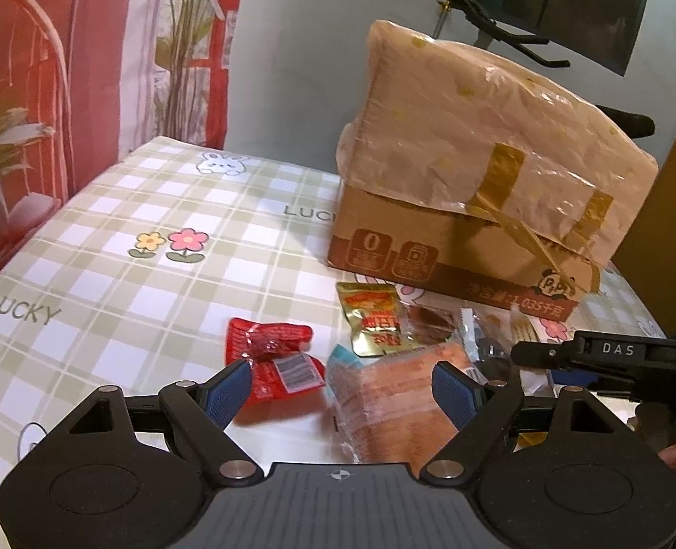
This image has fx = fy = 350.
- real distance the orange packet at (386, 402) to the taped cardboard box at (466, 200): 18 centimetres.
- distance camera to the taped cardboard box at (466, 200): 27 centimetres.
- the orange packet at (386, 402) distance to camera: 18 centimetres.
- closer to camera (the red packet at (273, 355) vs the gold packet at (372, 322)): The red packet.
